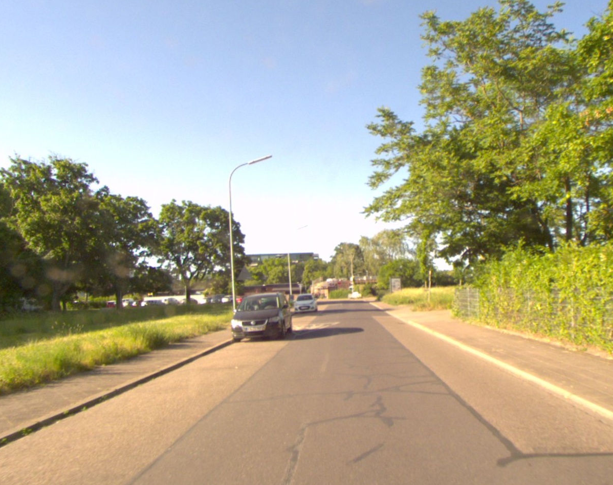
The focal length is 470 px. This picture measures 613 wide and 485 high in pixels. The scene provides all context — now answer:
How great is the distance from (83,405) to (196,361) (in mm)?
4759

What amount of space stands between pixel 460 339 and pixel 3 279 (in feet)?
131

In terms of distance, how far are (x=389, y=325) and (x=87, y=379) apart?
13.5 metres

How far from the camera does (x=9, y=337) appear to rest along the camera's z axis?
19489mm

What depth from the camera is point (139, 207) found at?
66.1 meters

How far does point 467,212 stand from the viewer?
22967 millimetres

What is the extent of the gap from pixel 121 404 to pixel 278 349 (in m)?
6.44

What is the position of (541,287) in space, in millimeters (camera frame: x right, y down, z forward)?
(6095, 1160, 11453)

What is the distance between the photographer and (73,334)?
1928 cm

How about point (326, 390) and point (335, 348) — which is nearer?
point (326, 390)

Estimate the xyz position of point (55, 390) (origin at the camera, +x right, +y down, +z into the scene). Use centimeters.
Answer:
(-464, 278, 886)

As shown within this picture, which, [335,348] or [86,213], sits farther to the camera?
[86,213]

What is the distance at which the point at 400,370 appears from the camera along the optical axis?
9124mm

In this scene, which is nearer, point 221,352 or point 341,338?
point 221,352

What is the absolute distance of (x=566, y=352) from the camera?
987 centimetres

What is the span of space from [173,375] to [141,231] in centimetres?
5529

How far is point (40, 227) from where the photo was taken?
31.5m

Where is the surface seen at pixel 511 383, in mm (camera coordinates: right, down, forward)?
(3556, 2426, 7535)

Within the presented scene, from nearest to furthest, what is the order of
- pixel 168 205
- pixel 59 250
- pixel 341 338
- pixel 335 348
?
pixel 335 348, pixel 341 338, pixel 59 250, pixel 168 205

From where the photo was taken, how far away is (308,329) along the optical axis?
2057 centimetres

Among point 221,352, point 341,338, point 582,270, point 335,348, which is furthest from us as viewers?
point 341,338

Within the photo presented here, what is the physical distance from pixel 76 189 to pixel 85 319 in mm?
12819

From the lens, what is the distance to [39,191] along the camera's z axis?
33.6m
